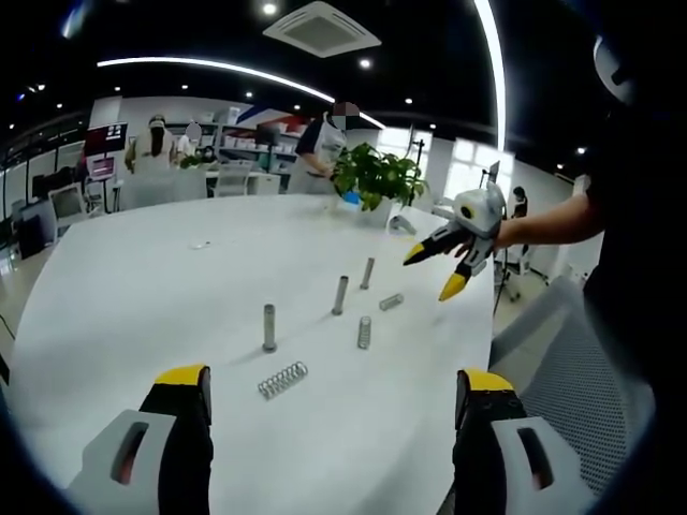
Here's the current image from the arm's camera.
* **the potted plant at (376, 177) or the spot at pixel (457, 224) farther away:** potted plant at (376, 177)
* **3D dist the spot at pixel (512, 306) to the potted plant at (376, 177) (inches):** 109.2
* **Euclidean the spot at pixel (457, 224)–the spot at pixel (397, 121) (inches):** 220.3
